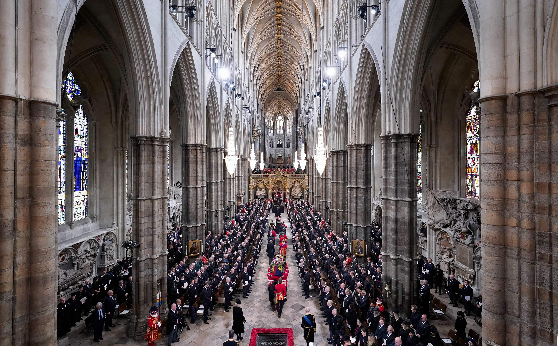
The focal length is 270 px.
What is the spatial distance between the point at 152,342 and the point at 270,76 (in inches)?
2171

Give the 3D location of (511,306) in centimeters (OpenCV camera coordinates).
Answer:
(450, 259, 526)

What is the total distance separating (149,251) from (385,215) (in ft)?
30.1

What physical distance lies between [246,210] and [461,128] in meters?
22.3

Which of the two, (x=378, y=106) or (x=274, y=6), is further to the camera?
(x=274, y=6)

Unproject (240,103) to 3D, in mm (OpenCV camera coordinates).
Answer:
(-4552, -8167, 31766)

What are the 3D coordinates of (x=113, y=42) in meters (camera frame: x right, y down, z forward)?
(-6.79, -5.34, 11.18)

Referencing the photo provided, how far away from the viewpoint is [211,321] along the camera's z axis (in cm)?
1026

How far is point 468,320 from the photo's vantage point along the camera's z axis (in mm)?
9984

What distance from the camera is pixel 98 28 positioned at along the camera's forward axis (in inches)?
424

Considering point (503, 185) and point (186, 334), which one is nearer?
point (503, 185)

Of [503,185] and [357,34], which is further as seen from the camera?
[357,34]

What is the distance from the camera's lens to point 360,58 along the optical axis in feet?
47.2

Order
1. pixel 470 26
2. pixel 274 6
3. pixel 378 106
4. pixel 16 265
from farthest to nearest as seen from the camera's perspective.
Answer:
pixel 274 6
pixel 378 106
pixel 470 26
pixel 16 265

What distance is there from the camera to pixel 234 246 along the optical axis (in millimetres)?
16000

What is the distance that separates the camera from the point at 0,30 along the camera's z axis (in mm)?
4500

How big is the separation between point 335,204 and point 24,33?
19.7m

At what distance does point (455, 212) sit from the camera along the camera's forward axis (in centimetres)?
1369

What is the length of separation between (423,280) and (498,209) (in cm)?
588

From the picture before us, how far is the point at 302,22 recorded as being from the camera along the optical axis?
35.3 metres

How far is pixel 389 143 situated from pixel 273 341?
8328 millimetres

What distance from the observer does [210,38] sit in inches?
725

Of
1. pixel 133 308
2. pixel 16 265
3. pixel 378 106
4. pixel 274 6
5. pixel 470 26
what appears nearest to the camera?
pixel 16 265
